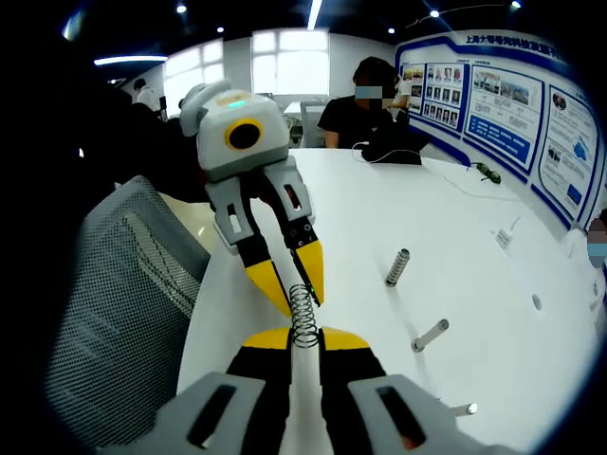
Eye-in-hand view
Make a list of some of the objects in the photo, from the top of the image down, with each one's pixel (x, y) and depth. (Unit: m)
1. gray mesh chair: [313, 136]; 1.156 m
2. black laptop: [393, 143]; 0.551 m
3. metal rod: [420, 343]; 0.163 m

